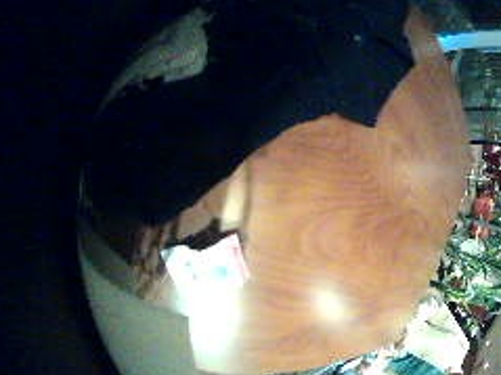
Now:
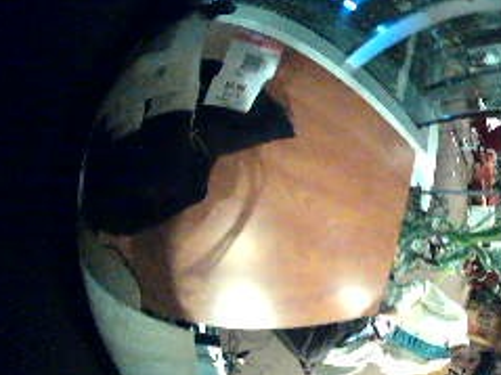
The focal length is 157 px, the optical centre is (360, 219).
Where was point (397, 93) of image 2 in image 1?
hidden
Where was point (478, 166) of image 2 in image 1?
[478, 200]
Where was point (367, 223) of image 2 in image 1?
[433, 220]
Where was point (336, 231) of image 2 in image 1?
[407, 218]
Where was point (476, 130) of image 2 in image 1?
[487, 165]
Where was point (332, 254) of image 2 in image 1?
[391, 255]
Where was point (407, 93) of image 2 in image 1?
hidden
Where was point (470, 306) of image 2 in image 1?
hidden
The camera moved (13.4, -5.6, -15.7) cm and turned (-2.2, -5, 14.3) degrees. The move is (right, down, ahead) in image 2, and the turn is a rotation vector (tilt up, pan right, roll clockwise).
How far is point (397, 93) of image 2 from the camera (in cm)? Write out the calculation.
Same point in image 1: hidden, so can't triangulate
Depth ≈ 82.5 cm
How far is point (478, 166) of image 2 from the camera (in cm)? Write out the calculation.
Same point in image 1: (478, 200)
Lens distortion: too large to triangulate
Depth ≈ 373.9 cm
